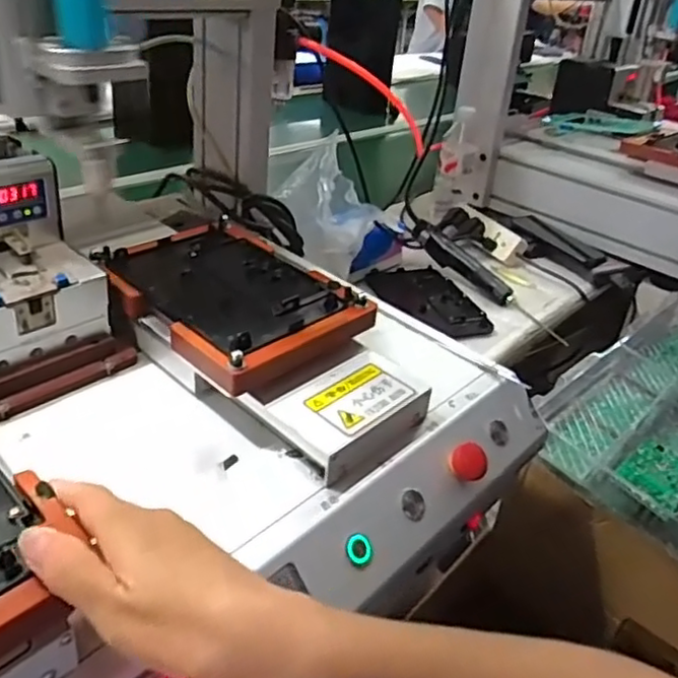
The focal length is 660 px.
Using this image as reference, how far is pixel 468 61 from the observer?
1129mm

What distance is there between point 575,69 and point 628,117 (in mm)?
168

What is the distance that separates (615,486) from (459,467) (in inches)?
9.41

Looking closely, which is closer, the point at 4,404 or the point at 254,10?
the point at 4,404

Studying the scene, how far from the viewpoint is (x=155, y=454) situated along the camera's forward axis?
489 mm

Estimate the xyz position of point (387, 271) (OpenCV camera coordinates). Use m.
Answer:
(0.078, -0.111, 1.048)

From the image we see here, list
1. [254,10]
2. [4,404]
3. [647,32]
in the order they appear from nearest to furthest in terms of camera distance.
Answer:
[4,404]
[254,10]
[647,32]

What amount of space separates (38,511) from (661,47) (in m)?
1.250

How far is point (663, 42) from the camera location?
1138 millimetres

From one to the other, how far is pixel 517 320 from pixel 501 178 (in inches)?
14.60

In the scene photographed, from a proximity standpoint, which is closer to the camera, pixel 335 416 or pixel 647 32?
pixel 335 416

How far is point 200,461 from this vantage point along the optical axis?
0.487 m

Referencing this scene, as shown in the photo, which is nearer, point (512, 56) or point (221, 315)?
point (221, 315)

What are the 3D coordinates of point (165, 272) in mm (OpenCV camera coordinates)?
(-152, -60, 576)

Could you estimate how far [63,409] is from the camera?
52.0cm

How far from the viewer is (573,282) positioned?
105.2 centimetres

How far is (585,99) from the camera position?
4.197 feet

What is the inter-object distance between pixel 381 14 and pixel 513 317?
1222mm

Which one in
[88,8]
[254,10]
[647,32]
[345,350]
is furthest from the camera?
[647,32]

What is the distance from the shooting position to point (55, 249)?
564mm

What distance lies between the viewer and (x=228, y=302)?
0.554 meters

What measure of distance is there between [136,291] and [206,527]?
0.211 meters

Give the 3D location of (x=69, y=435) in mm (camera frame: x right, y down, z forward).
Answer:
(-199, 70, 496)
